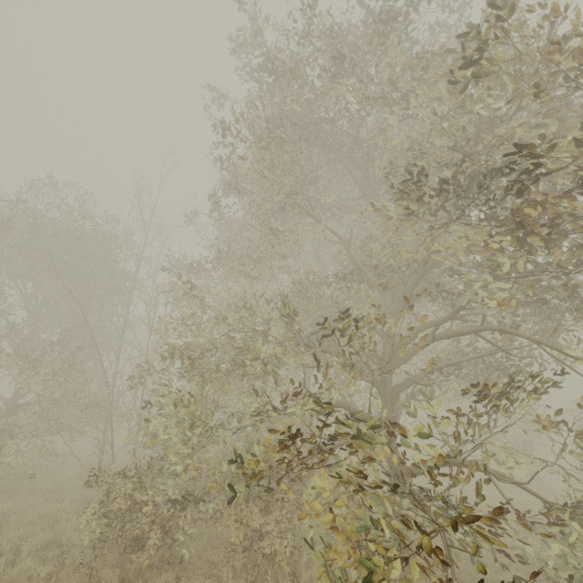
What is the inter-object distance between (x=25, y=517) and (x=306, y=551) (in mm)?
8888

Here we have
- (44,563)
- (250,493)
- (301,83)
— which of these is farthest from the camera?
(44,563)

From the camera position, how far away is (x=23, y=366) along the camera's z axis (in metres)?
10.8

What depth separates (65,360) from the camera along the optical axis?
505 inches

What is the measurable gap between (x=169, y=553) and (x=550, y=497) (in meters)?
15.5

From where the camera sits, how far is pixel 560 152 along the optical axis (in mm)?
3887

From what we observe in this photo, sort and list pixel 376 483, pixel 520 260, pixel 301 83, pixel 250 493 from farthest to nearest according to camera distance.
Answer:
1. pixel 301 83
2. pixel 520 260
3. pixel 250 493
4. pixel 376 483

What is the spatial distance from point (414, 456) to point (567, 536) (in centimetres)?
312

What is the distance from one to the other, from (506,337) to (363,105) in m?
5.64

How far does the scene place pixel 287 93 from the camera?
826 centimetres

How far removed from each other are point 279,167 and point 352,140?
7.04ft

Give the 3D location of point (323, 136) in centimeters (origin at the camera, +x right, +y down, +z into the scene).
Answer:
(87, -418, 784)

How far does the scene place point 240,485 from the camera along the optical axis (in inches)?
127

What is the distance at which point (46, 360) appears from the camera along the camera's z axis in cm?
1190

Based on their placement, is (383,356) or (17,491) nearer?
(383,356)

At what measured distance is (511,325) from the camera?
249 inches

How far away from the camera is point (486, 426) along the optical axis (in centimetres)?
440

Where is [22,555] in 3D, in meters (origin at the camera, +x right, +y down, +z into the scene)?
(-6.60, 6.46, 7.14)

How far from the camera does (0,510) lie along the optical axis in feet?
28.6

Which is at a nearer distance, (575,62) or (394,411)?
(575,62)

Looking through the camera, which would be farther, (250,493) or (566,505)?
(566,505)

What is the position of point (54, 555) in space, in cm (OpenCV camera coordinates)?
(-599, 665, 736)
